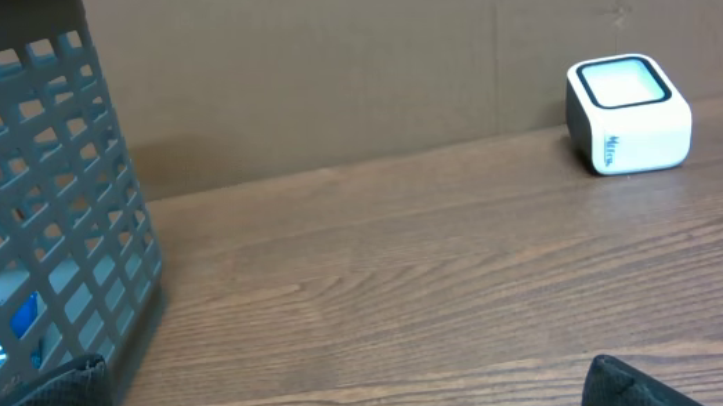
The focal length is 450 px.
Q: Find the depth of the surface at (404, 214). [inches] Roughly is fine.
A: 19 inches.
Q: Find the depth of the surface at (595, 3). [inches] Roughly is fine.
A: 22 inches.
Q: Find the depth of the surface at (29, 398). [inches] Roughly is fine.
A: 3 inches.
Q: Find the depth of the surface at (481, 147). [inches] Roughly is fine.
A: 24 inches.
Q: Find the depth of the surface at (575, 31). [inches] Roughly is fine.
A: 22 inches.
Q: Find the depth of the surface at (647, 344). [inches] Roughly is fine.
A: 11 inches.
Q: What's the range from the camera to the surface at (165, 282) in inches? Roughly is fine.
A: 18 inches.
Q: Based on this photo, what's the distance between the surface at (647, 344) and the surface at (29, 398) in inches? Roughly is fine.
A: 13 inches.
